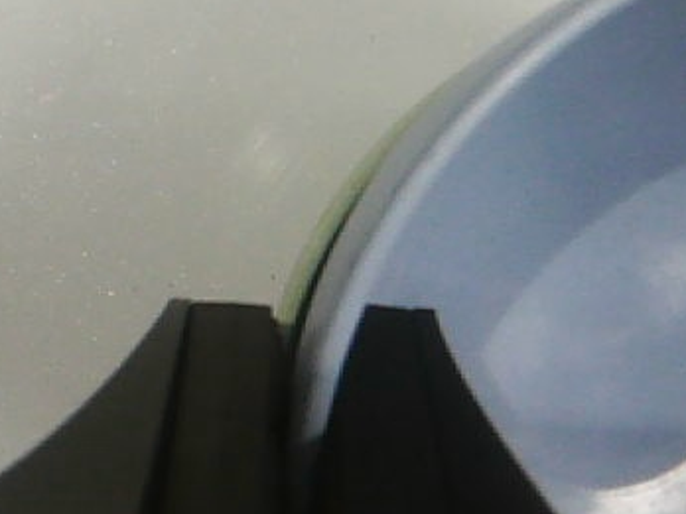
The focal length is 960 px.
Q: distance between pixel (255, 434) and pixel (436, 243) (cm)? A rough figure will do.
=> Looks like 5 centimeters.
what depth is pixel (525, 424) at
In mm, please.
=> 160 millimeters.
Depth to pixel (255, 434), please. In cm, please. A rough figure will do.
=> I'd estimate 9 centimeters.
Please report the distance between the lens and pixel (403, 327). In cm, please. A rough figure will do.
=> About 11 centimeters.
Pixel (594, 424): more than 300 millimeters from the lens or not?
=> no
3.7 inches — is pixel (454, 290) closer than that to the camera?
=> no
